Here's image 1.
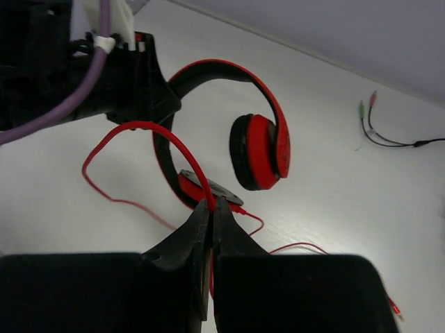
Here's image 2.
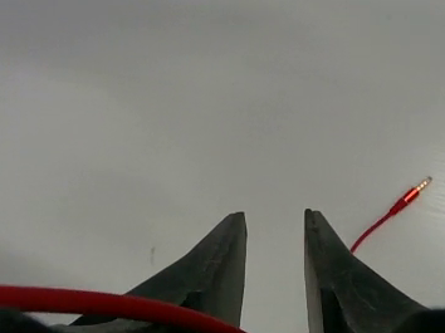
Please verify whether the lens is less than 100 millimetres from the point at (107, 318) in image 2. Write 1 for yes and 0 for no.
1

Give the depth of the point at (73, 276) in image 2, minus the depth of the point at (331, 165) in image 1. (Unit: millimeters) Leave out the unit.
-124

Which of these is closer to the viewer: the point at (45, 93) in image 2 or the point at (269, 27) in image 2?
point at (269, 27) in image 2

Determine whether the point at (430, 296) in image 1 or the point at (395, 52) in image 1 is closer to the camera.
point at (430, 296) in image 1

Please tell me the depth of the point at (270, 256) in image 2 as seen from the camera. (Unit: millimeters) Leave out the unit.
362

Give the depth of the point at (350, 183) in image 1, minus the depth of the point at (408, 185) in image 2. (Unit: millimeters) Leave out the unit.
184

